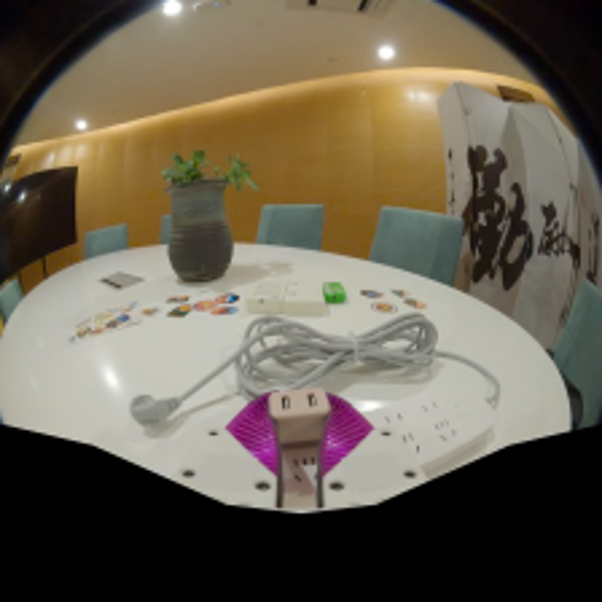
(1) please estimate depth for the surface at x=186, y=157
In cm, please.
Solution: ~249.4 centimetres
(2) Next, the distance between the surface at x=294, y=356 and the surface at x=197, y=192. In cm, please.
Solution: ~49.2 centimetres
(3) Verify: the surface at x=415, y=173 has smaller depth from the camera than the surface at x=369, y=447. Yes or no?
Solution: no
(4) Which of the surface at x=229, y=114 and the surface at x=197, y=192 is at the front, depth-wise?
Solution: the surface at x=197, y=192
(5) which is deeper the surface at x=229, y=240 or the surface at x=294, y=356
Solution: the surface at x=229, y=240
